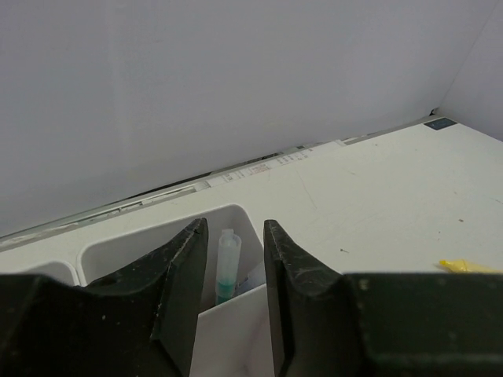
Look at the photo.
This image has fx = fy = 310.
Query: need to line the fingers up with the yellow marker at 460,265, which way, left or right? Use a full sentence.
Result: With the gripper as reference, the yellow marker at 460,265 sits to the right.
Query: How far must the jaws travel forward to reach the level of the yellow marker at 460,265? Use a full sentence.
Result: In the gripper's forward direction, the gap from the tips to the yellow marker at 460,265 measures 3.0 inches.
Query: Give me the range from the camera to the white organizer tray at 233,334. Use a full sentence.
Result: The white organizer tray at 233,334 appears at a camera distance of 7.0 inches.
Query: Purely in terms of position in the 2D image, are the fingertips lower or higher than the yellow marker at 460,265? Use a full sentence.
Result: The fingertips are higher in the 2D image.
